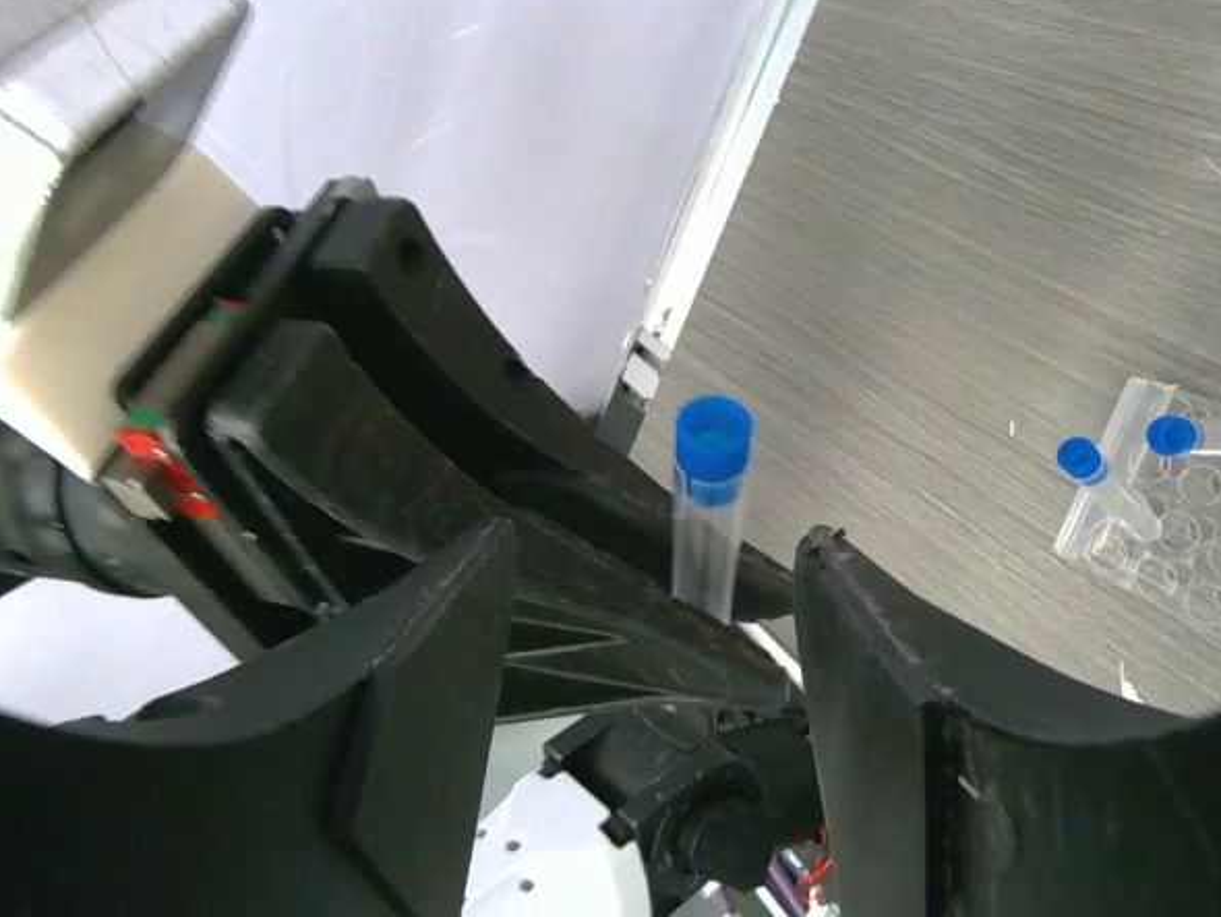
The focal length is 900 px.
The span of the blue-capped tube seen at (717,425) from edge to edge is 0.5 inches.
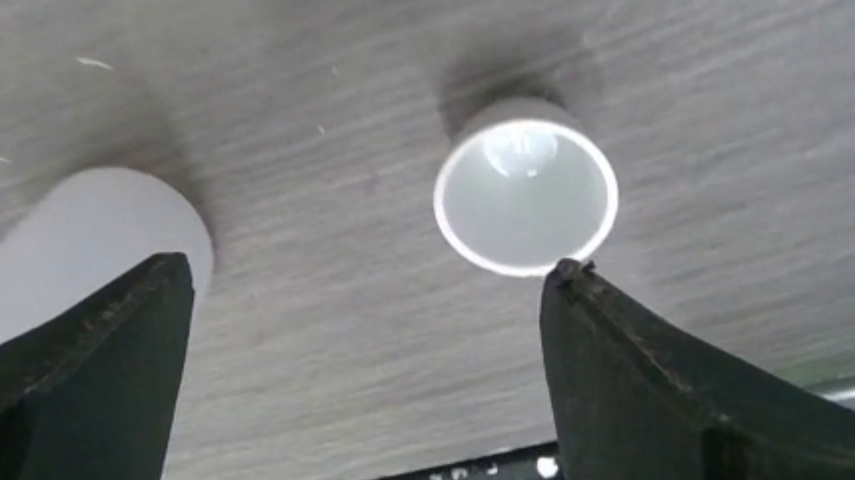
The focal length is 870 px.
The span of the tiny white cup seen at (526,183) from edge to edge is 1.8 inches.
